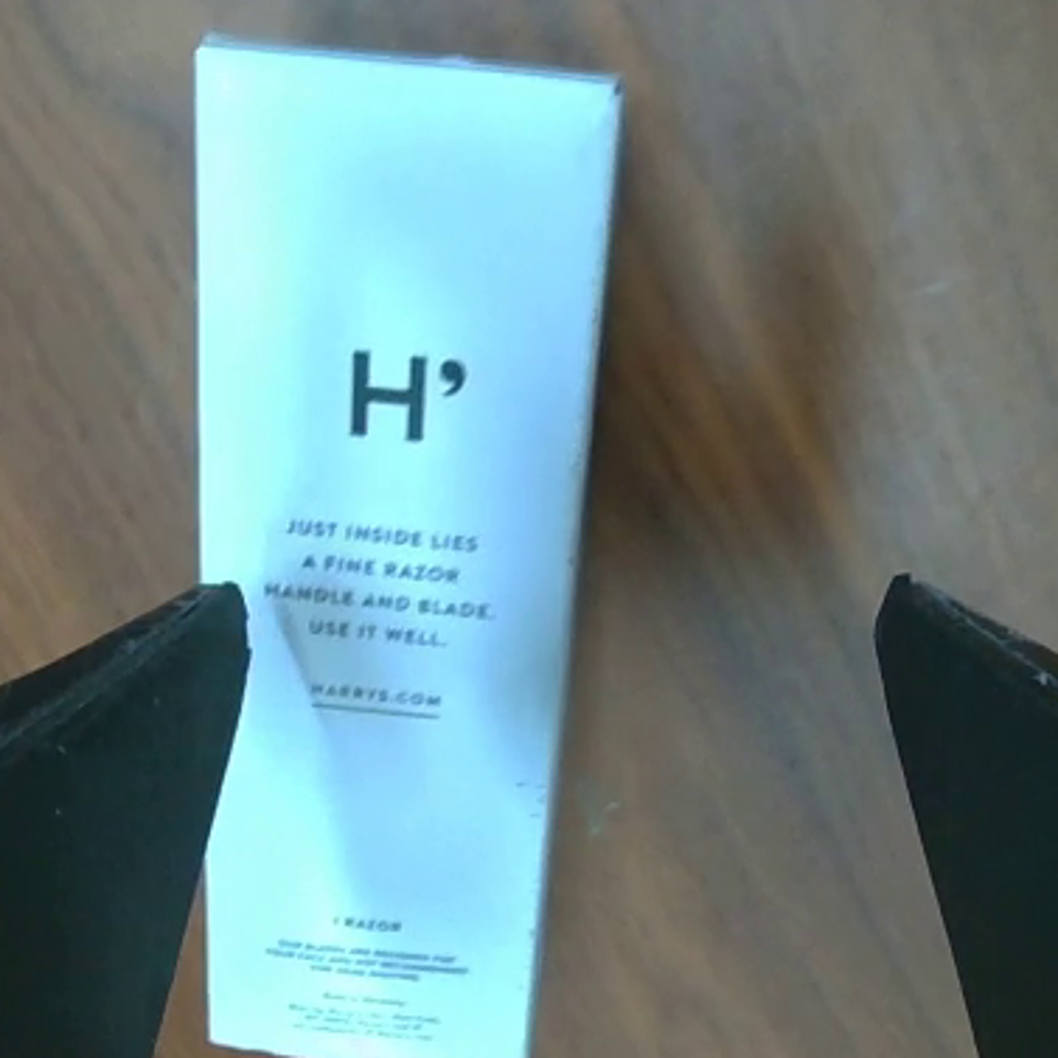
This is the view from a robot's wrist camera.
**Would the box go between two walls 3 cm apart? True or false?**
False.

